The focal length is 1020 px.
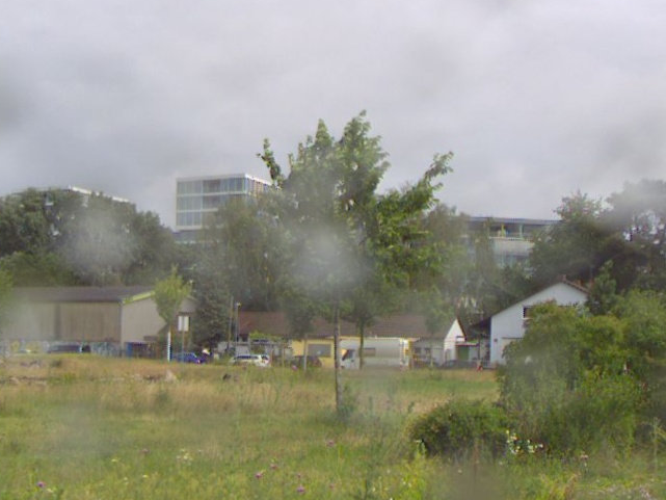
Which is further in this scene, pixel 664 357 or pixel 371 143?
pixel 371 143

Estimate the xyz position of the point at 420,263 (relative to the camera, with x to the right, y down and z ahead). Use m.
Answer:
(1.53, 0.25, 18.86)

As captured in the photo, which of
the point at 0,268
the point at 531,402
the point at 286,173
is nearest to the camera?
the point at 531,402

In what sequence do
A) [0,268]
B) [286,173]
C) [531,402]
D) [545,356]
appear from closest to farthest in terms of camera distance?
[531,402], [545,356], [286,173], [0,268]

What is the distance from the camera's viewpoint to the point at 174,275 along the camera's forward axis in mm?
69176

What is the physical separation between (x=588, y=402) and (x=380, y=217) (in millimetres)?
6590

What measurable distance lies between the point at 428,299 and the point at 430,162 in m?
33.8

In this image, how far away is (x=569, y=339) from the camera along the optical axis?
15.7 metres

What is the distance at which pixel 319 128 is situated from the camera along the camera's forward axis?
1849cm

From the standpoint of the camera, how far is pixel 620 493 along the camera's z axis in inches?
340

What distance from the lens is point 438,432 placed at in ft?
40.4

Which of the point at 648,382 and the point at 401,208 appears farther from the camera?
the point at 401,208

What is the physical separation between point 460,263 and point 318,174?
301cm

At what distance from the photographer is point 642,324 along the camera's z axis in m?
16.2

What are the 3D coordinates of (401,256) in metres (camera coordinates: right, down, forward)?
(1.17, 0.12, 18.56)

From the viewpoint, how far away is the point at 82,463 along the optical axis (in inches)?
415

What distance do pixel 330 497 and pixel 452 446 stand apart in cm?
548

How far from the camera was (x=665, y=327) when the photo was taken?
15865 mm

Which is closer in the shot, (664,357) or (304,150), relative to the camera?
(664,357)

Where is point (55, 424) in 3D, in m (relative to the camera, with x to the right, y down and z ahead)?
(-4.14, 2.49, 14.76)

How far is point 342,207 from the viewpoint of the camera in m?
18.3

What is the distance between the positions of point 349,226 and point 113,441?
5441 millimetres

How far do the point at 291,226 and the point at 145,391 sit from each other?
16.3 feet
